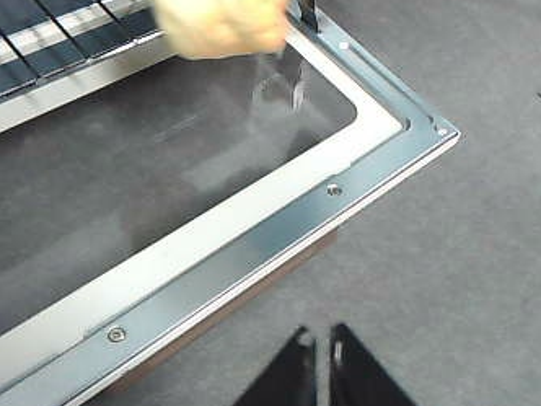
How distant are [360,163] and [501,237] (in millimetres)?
103

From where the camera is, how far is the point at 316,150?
1.215 ft

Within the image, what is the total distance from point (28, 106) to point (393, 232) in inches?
7.75

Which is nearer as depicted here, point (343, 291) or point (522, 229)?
point (343, 291)

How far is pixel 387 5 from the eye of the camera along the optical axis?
1.679 ft

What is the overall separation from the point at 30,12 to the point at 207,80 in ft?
0.340

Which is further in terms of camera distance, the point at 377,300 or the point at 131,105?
the point at 131,105

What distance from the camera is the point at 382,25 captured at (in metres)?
0.498

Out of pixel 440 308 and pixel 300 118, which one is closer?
pixel 440 308

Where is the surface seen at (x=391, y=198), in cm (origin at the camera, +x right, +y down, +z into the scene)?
(6.9, -0.3, 41.5)

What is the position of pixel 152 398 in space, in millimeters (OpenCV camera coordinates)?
(-51, 85, 331)

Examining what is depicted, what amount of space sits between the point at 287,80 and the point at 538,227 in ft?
0.568

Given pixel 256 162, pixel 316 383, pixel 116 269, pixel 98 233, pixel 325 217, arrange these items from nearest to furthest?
pixel 316 383 → pixel 116 269 → pixel 325 217 → pixel 98 233 → pixel 256 162

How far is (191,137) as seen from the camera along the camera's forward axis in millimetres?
416

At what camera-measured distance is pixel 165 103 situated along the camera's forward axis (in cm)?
42.7

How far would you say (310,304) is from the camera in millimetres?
369

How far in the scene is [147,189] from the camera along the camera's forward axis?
0.391 m

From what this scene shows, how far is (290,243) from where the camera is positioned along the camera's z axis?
13.08 inches

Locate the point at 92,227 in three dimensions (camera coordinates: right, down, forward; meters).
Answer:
(-0.088, 0.012, 0.374)

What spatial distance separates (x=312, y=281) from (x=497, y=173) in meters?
0.143

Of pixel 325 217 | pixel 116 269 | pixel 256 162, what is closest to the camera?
pixel 116 269

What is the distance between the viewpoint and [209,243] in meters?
0.328

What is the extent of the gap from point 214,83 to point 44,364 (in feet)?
0.686
